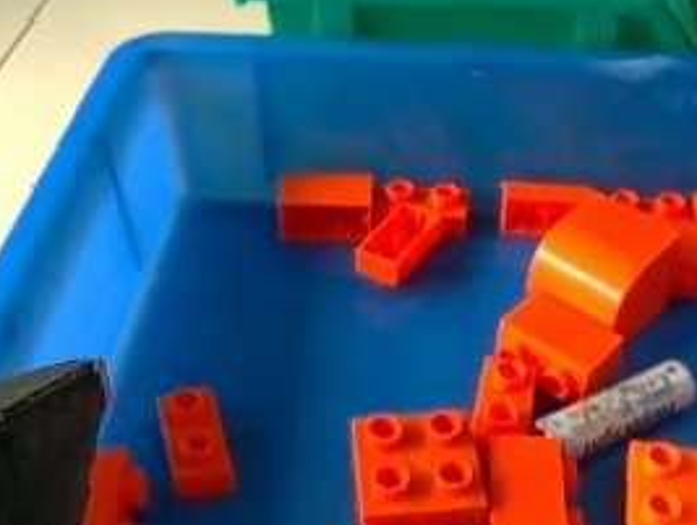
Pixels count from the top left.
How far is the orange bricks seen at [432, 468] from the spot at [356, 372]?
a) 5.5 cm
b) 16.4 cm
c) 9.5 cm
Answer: a)
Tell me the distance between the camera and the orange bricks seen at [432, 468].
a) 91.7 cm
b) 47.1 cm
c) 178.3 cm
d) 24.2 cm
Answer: d)
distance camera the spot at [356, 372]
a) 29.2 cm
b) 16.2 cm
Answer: a)
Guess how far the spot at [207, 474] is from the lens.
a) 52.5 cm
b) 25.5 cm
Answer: b)
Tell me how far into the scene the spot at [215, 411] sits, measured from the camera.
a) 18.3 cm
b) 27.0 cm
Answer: b)
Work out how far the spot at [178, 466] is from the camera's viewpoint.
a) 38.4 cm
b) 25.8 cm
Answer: b)
